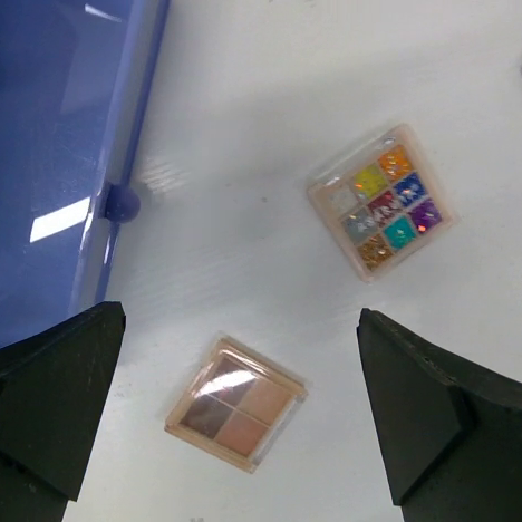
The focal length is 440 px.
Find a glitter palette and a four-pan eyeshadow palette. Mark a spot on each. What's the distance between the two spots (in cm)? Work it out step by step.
Glitter palette: at (378, 196), depth ≈ 27.0 cm
Four-pan eyeshadow palette: at (241, 399), depth ≈ 28.2 cm
Offset in the image plane ≈ 15.4 cm
Depth offset = 28.2 - 27.0 = 1.2 cm
Total distance = √(offset in the image plane² + depth offset²) = √(15.4² + 1.2²) = 15.4 cm
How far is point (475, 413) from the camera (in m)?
0.07
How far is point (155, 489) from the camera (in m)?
0.29
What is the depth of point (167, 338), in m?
0.27
